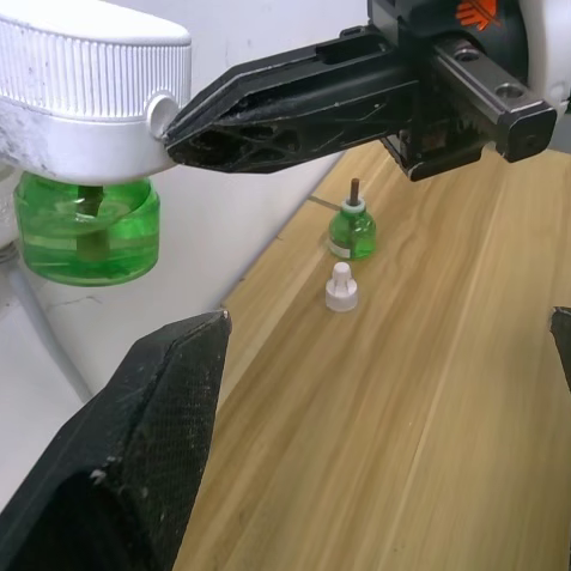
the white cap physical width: 25mm
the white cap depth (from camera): 383mm
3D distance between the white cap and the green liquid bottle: 254mm
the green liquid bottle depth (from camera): 140mm
